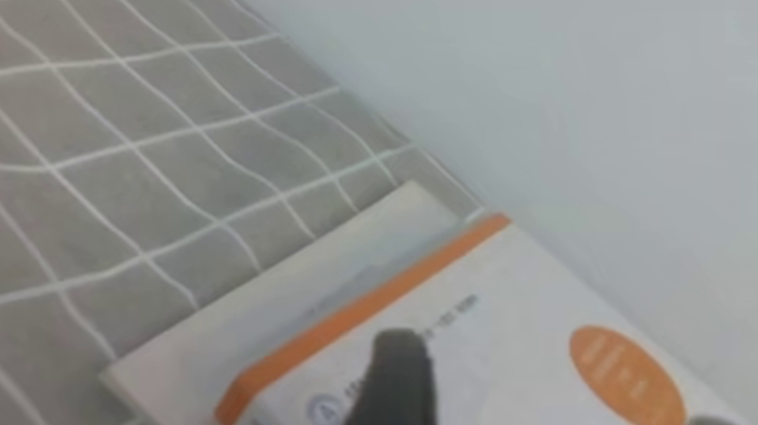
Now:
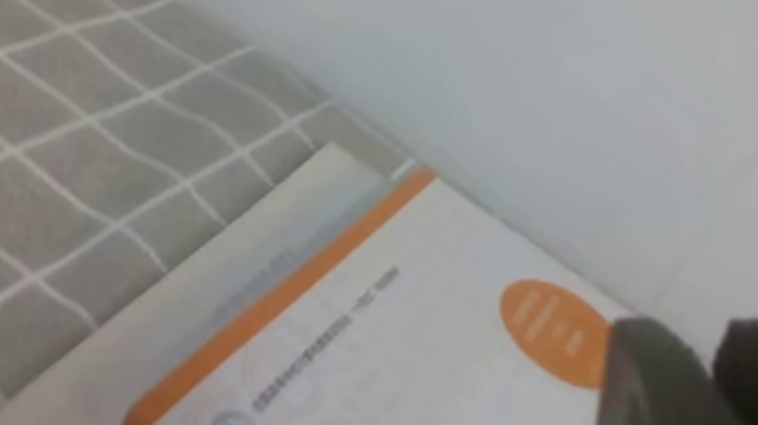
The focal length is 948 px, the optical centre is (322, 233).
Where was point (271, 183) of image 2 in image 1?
[355, 209]
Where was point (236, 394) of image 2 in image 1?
[330, 381]
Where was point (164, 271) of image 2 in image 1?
[259, 270]
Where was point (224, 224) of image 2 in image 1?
[313, 237]
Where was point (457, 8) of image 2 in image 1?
[544, 69]
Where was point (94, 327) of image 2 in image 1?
[197, 308]
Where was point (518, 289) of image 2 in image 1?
[587, 333]
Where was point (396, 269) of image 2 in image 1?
[475, 297]
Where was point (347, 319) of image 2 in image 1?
[430, 333]
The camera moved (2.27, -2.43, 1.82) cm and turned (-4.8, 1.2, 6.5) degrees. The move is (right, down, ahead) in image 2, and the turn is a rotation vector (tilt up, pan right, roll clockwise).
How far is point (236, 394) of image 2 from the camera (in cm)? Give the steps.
Match in image 1: (330, 381)
Lens distortion: small
With the camera's turn undone = (330, 381) rotated by (4.8, -1.2, -6.5) degrees = (322, 300)
Disparity in y = 300 − 394 = -94 px
Pixels from centre = 300 − 233 = 67 px
Depth = (focal length × move down − pixels from centre × move ahead) / disparity = (948 × (-2.43) − 67 × 1.82) / (-94) = (-2303.64 − 121.94) / (-94) = -2425.58 / (-94) = 25.8 cm
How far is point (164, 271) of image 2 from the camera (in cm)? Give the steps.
Match in image 1: (259, 270)
Lens distortion: small
With the camera's turn undone = (259, 270) rotated by (4.8, -1.2, -6.5) degrees = (239, 199)
Disparity in x = 239 − 164 = 75 px
Pixels from centre = 239 − 322 = -83 px
Depth = (focal length × move right − pixels from centre × move ahead) / disparity = (948 × 2.27 − (-83) × 1.82) / 75 = (2151.96 − (-151.06)) / 75 = 2303.02 / 75 = 30.7 cm
